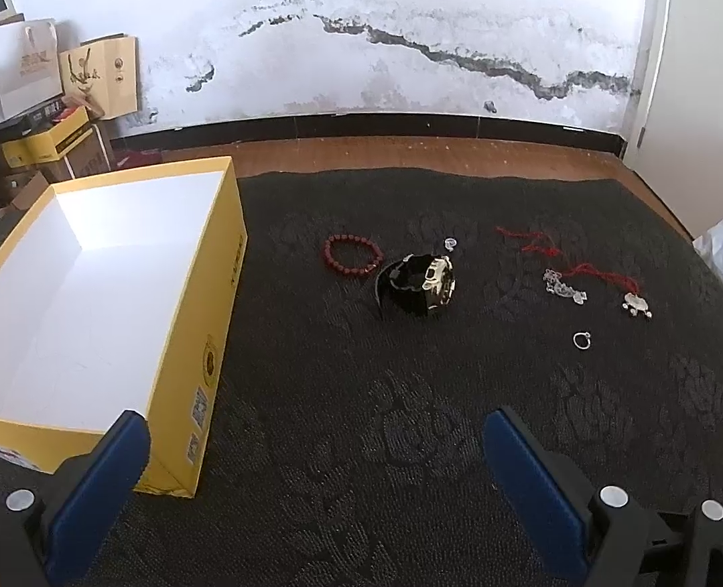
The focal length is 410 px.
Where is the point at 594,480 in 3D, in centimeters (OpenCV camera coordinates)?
(19.3, 14.9, 26.9)

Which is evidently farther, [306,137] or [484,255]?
[306,137]

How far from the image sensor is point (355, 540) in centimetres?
24.4

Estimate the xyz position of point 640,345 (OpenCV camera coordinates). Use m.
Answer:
(0.301, 0.054, 0.363)

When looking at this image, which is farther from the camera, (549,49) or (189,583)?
(549,49)

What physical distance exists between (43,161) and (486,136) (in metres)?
1.769

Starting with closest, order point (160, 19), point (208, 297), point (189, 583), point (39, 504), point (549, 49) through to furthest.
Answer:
point (39, 504) < point (189, 583) < point (208, 297) < point (160, 19) < point (549, 49)

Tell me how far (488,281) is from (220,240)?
27.3 cm

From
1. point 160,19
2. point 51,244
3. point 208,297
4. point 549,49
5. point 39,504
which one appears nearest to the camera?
point 39,504

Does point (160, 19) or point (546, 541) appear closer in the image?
point (546, 541)

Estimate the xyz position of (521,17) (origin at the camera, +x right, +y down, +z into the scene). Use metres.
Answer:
(0.687, -1.107, 1.303)

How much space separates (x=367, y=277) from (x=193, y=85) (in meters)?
1.479

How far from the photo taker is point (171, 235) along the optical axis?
0.446m

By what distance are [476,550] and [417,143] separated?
5.305ft

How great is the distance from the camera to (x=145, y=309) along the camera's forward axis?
381 mm

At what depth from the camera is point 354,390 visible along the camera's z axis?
0.330 m

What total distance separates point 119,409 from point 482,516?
305 mm

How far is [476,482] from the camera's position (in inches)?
10.83

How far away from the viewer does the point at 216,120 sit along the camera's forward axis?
1.563 meters

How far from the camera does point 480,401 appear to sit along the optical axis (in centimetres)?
32.5

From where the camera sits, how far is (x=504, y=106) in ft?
5.220

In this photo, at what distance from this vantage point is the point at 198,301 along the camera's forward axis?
28.1 centimetres

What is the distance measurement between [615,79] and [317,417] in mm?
2012
